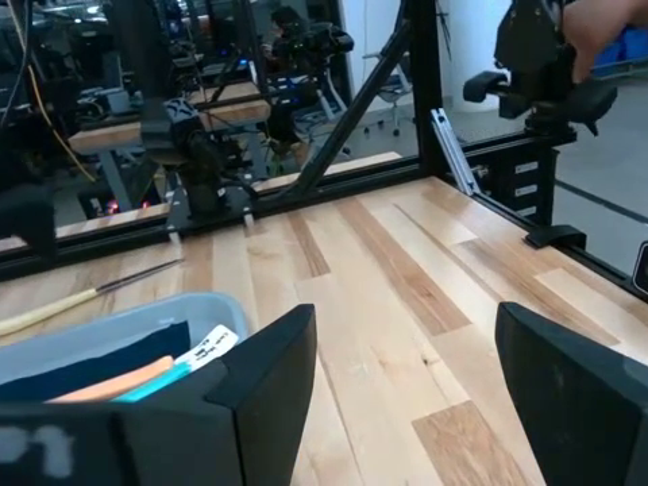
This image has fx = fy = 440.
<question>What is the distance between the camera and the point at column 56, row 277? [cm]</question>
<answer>62.3 centimeters</answer>
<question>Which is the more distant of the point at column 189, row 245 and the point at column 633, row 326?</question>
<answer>The point at column 189, row 245</answer>
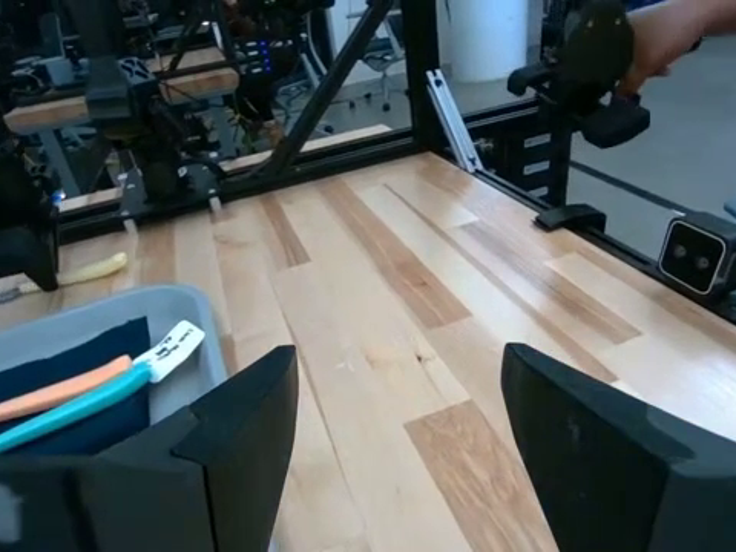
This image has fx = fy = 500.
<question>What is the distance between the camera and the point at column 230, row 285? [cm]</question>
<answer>47.1 centimeters</answer>
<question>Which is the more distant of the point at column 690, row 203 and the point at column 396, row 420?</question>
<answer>The point at column 690, row 203</answer>
